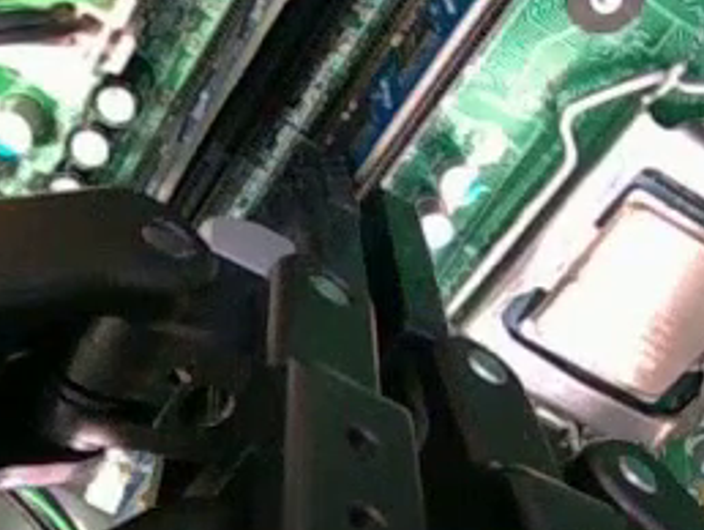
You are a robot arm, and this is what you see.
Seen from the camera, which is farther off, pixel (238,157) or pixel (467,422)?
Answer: Pixel (238,157), by depth.
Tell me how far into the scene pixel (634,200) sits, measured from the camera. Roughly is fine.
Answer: The camera is 18 cm from pixel (634,200).
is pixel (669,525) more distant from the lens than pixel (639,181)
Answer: No.
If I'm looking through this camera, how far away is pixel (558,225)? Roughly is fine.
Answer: Approximately 18 cm.
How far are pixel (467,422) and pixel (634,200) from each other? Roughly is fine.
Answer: It comes to 8 cm.
